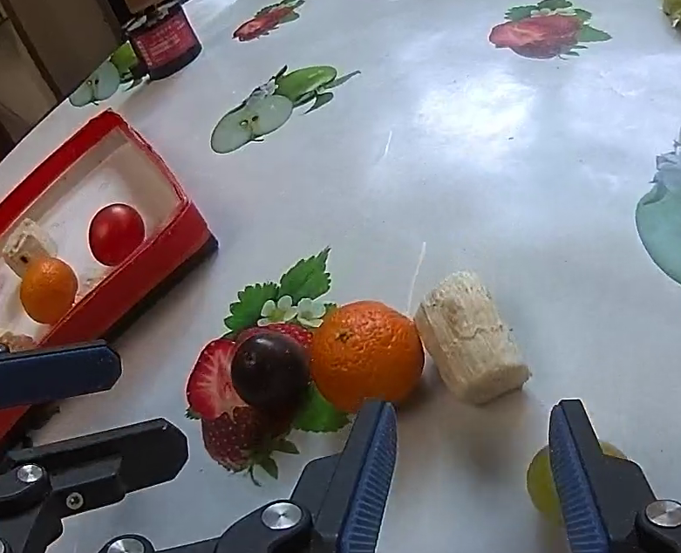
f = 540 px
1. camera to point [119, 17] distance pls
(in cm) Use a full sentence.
The estimated depth of point [119, 17] from the camera is 177.6 cm.
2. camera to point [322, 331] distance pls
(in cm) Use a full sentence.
The estimated depth of point [322, 331] from the camera is 16.6 cm.
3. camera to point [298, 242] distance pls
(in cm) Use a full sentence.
The estimated depth of point [298, 242] from the camera is 24.0 cm.
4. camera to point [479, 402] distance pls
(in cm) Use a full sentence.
The estimated depth of point [479, 402] from the camera is 15.7 cm.
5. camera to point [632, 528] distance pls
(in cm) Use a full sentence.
The estimated depth of point [632, 528] from the camera is 6.8 cm.
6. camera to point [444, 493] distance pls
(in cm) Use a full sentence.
The estimated depth of point [444, 493] from the camera is 14.9 cm.
